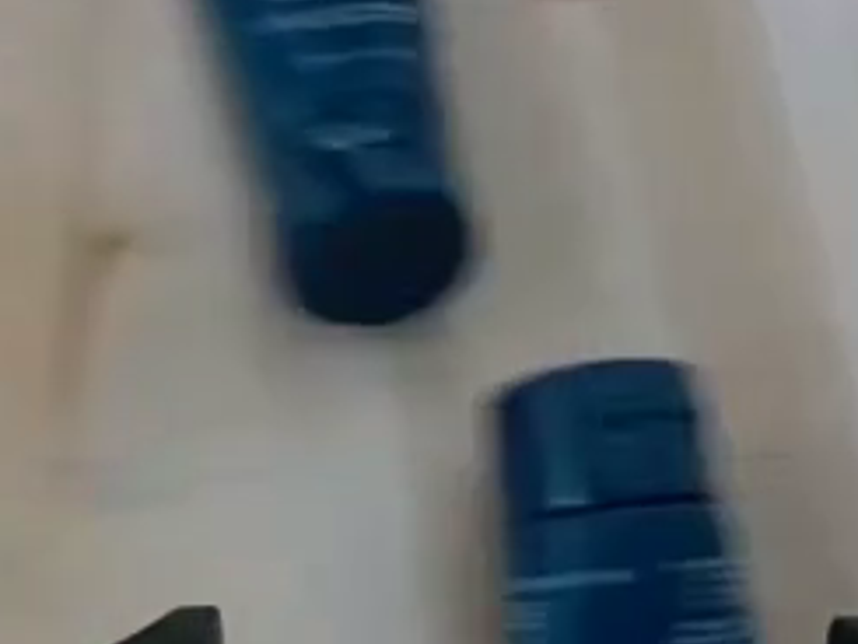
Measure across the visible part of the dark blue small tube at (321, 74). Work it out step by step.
True span ≈ 2.8 cm
Edge pixels: (235, 89), (432, 57)
Span in the image = √((432 - 235)² + (89 - 57)²) = 200 px
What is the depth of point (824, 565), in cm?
16.2
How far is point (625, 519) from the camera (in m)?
0.134
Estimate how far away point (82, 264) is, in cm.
16.8
